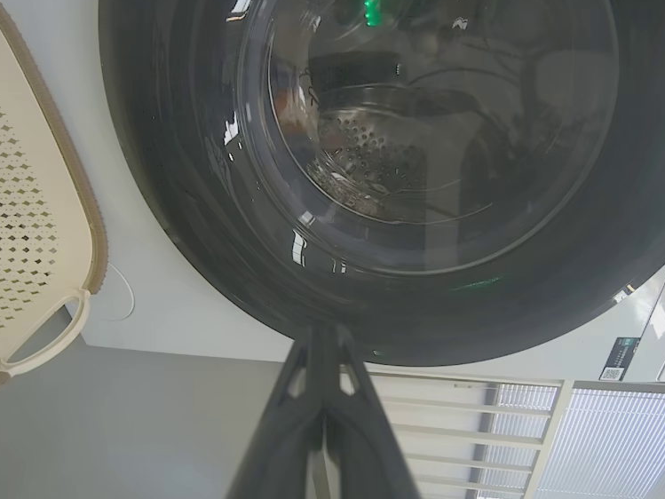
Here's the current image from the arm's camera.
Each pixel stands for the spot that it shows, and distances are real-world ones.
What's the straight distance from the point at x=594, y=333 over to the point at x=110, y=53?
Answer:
They're about 46.6 centimeters apart.
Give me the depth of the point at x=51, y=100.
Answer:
Its depth is about 36.1 centimeters.
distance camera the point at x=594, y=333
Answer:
39.9 centimeters, roughly.
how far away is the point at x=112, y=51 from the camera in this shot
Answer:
It's roughly 29.9 centimeters from the lens.
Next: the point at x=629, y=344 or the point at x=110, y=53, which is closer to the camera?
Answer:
It's the point at x=110, y=53.
